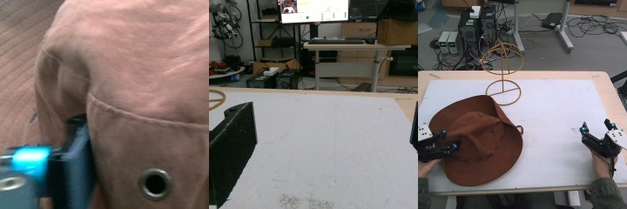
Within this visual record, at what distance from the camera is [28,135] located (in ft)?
0.595

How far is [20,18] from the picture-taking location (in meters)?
0.247

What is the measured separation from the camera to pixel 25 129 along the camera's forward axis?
18.8cm

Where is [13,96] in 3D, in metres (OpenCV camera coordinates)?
(-0.067, -0.006, 0.211)

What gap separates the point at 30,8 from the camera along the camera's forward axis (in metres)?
0.250

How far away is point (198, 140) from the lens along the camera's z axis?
6.7 centimetres

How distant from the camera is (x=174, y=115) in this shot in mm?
68

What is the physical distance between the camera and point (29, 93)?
215 mm

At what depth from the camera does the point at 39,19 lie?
252 millimetres

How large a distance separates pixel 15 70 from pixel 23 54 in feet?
0.060

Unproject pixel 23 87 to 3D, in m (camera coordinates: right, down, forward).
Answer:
(-0.062, -0.013, 0.219)

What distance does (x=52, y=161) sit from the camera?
0.072 m

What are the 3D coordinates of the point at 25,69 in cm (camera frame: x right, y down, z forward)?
(-6.3, -2.7, 23.0)
